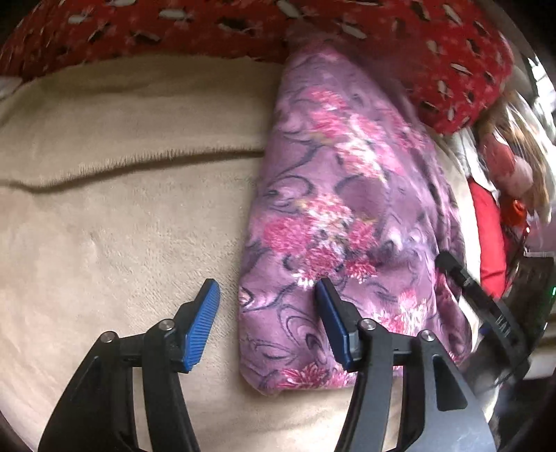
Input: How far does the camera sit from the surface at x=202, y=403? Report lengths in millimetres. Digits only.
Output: 97
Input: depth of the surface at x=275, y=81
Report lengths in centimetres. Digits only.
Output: 18.3
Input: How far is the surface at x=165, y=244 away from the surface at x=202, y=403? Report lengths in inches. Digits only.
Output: 4.1
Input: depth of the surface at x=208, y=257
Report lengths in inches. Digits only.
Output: 4.9
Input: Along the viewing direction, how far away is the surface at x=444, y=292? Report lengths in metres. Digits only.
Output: 0.140
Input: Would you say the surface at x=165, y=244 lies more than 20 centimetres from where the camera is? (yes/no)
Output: no
